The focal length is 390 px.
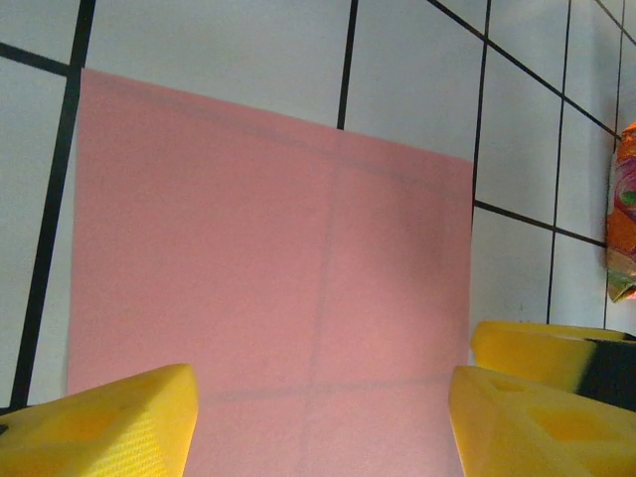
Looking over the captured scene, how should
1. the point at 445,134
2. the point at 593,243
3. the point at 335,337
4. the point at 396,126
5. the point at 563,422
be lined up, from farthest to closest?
the point at 593,243, the point at 445,134, the point at 396,126, the point at 335,337, the point at 563,422

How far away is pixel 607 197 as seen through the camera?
336 millimetres

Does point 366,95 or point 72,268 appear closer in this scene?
point 72,268

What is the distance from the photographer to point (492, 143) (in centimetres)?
23.9

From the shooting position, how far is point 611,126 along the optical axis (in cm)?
34.2

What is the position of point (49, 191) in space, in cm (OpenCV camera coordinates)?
(-7.8, -1.5, 11.4)

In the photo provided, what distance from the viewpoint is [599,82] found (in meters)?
0.328

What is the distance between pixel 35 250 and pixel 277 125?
0.093 meters

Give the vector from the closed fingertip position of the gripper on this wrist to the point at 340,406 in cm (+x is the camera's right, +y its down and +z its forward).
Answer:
(0.9, 4.0, 8.0)

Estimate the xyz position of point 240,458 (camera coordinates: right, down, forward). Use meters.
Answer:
(-0.028, 0.082, 0.148)

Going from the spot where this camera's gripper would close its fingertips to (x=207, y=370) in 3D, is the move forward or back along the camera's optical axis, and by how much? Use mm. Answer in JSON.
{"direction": "forward", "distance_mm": 47}

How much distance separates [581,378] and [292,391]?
0.335 feet

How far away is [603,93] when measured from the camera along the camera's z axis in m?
0.333

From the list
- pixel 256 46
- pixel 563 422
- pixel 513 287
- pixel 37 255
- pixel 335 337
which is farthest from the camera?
pixel 513 287

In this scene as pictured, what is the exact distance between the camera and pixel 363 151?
181 mm

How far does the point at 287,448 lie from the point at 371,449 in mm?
47

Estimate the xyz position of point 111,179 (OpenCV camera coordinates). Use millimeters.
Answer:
(-64, -19, 123)

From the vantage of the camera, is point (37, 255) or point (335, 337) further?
point (335, 337)

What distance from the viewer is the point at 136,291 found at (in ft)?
0.417

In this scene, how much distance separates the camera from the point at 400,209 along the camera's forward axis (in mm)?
195

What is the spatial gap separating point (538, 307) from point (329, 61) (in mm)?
217

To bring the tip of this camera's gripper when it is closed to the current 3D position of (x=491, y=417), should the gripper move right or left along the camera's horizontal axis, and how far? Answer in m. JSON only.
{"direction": "right", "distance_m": 0.032}

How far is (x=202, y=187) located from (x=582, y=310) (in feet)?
1.028

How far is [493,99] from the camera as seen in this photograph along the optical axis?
0.240 m

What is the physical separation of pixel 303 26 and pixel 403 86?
61 millimetres

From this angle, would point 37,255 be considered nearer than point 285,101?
Yes

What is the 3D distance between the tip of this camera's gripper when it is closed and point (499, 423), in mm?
39
